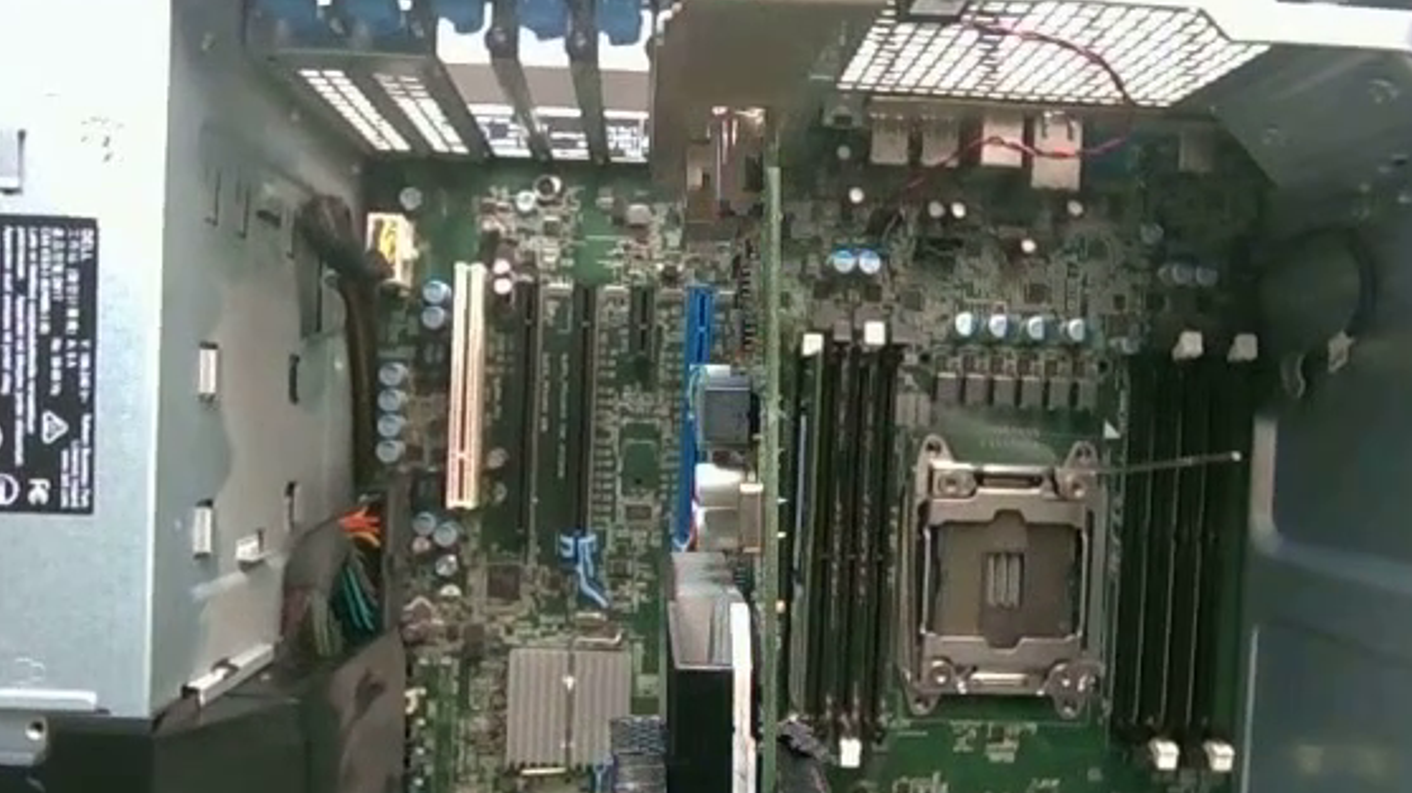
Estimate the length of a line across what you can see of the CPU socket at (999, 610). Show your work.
True size ~ 8.3 cm
Endpoints: (997, 695), (1005, 467)
Apparent size = sqrt((1005 - 997)**2 + (695 - 467)**2) = 228 px
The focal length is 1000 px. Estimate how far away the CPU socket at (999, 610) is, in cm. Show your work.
Depth = focal length * true size / apparent size = 1000 * 8.3 / 228 = 36.4 cm
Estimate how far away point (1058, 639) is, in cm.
36.3
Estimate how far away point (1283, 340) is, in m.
0.350
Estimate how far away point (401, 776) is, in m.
0.348
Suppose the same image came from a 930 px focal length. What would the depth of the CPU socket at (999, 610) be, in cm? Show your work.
Depth = focal length * true size / apparent size = 930 * 8.3 / 228 = 33.9 cm
